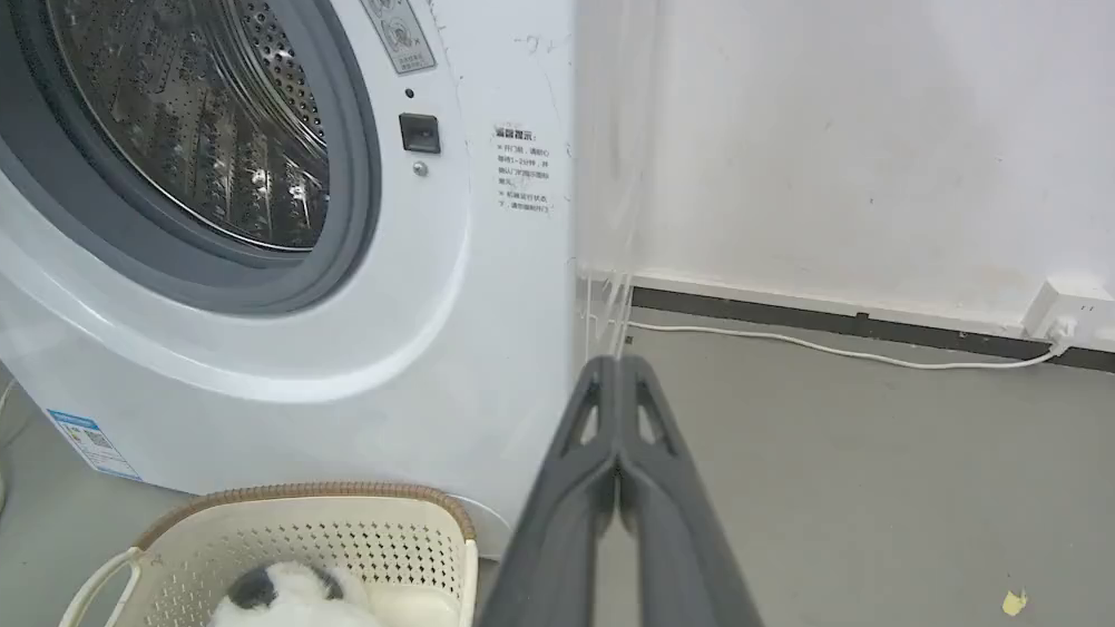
Of the right or left border of the picture, which does the wall socket sit away from? Answer: Left
To grab the wall socket, should the gripper move toward the right or left side of the image? Answer: Right
